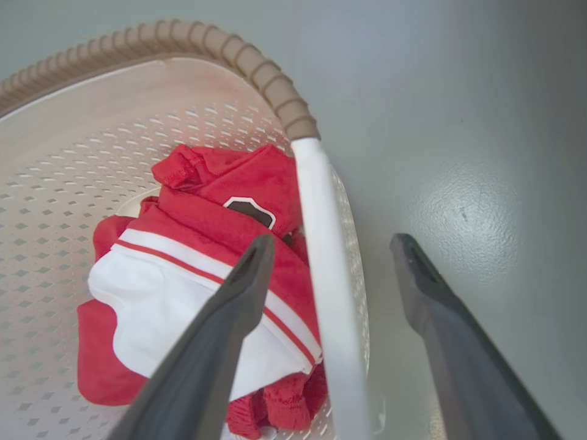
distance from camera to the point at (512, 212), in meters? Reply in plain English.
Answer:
The point at (512, 212) has a depth from the camera of 0.176 meters.
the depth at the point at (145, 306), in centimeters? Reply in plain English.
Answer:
In this image, the depth of the point at (145, 306) is roughly 17.9 centimeters.
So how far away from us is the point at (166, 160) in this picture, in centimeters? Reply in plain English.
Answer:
The camera is separated from the point at (166, 160) by 20.8 centimeters.
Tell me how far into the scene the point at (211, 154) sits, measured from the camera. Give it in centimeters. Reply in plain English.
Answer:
Looking through the camera, the point at (211, 154) is about 20.2 centimeters away.
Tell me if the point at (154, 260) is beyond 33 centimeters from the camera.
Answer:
No.
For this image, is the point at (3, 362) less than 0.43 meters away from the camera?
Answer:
Yes.
